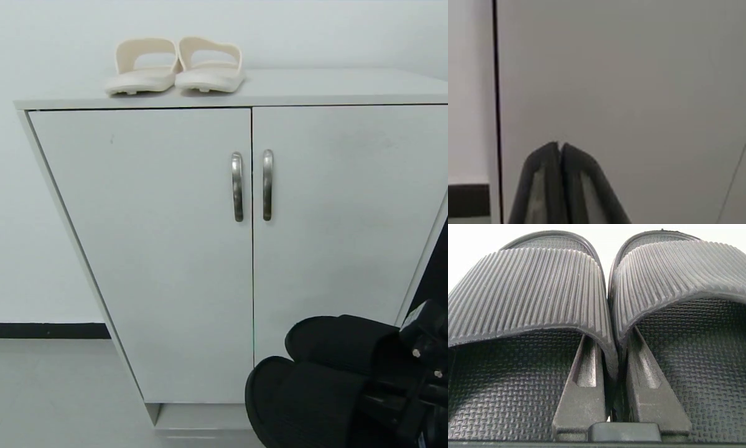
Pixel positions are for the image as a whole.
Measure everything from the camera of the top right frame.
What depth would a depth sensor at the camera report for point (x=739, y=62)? 0.405 meters.
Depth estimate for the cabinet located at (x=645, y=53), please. 0.382 meters.
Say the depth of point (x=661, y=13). 0.370 meters.
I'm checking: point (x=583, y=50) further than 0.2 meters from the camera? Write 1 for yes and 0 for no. 1
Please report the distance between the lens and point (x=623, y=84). 0.391 meters.
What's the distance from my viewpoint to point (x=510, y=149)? 0.395 meters.
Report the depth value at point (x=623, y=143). 0.421 meters.
